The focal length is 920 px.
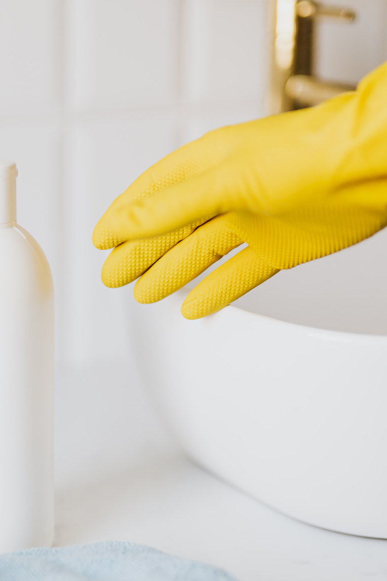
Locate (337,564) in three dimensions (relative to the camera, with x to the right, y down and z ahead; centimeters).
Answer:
(8, 15, 52)

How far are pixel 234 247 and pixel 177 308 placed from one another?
0.17ft

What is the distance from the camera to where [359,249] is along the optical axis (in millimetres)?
738

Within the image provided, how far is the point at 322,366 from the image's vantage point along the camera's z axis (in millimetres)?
487

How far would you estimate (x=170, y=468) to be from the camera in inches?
25.1

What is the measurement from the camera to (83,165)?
2.66 feet

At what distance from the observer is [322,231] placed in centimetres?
53

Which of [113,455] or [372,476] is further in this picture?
[113,455]

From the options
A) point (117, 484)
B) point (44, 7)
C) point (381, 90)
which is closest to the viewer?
point (381, 90)

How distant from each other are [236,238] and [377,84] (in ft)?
0.39

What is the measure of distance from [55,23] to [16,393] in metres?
0.40

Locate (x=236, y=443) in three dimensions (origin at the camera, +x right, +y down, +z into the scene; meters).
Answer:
(0.03, 0.09, 0.55)

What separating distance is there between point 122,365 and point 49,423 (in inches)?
13.7

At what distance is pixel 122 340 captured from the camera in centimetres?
87

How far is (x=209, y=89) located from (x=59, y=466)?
0.39 metres

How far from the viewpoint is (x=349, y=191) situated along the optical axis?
494mm

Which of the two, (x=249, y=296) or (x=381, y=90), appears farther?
(x=249, y=296)

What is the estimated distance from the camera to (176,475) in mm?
626

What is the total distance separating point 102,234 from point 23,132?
0.93 ft

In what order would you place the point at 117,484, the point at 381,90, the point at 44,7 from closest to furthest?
1. the point at 381,90
2. the point at 117,484
3. the point at 44,7

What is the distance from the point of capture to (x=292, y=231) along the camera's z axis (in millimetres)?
532

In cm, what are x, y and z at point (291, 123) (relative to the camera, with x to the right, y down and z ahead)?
(5, -9, 50)

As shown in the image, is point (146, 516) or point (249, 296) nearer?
point (146, 516)
